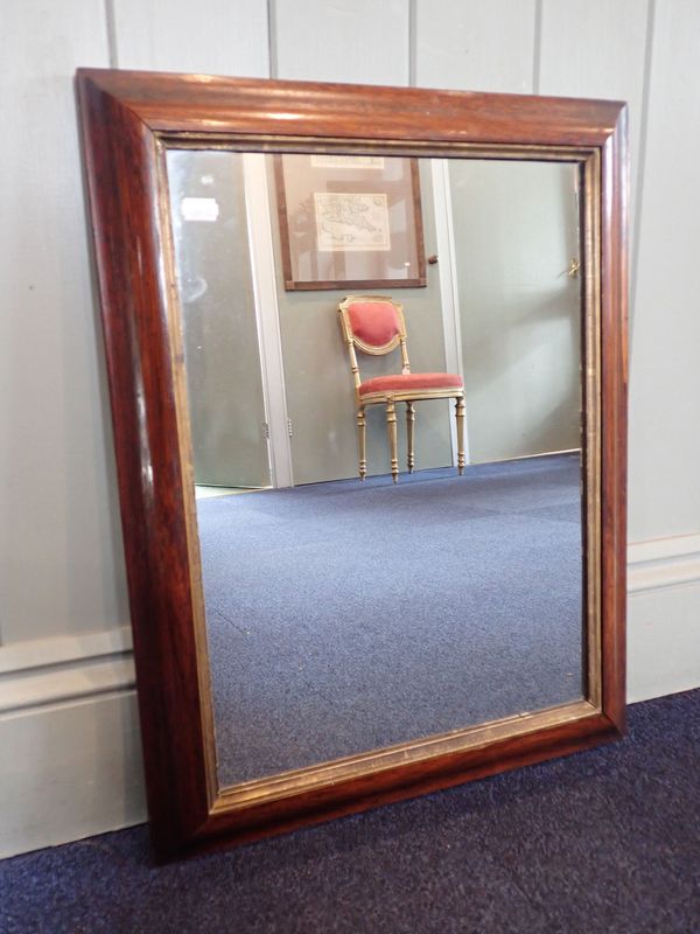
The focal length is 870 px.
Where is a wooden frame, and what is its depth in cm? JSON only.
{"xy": [166, 432], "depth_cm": 71.6}
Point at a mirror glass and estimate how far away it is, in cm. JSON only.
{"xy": [288, 452], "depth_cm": 80.9}
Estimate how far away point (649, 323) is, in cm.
91.0
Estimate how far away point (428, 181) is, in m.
0.787
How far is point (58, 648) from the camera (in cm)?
76.6
